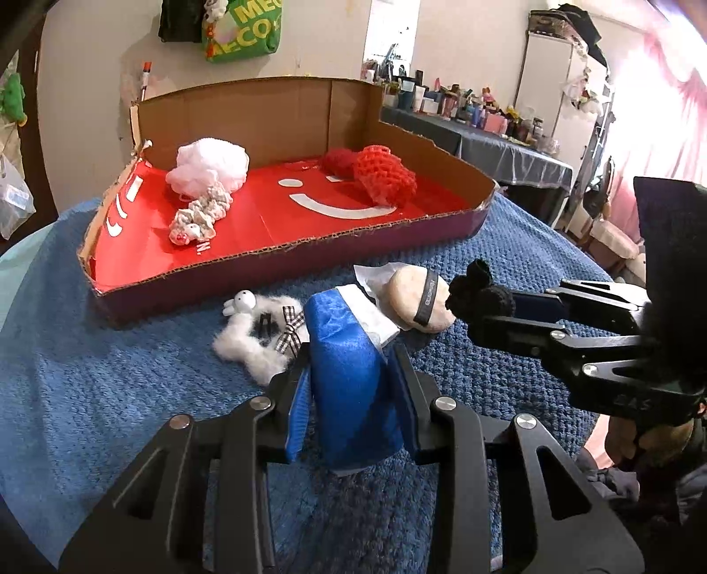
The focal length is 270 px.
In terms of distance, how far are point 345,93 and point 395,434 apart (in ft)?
1.405

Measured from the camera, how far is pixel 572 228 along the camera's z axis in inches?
77.05

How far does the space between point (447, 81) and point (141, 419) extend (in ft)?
6.142

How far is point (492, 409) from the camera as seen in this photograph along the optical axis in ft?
0.443

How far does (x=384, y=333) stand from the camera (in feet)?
0.518

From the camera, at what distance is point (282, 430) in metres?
0.069

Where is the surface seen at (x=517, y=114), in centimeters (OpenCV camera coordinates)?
(113.3, -114.1, 133.9)

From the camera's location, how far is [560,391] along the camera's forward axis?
0.140 meters

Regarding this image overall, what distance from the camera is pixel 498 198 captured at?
39.2 cm

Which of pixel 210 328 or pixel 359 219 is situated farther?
pixel 359 219

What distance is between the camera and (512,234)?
0.994 feet

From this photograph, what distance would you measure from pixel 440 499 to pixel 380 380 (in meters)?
0.058

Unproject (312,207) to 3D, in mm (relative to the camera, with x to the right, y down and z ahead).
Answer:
(-40, -79, 280)

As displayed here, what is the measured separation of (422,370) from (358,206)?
198 mm

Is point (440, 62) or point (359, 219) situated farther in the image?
point (440, 62)

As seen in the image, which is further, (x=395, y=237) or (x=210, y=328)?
(x=395, y=237)

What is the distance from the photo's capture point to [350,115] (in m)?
0.374
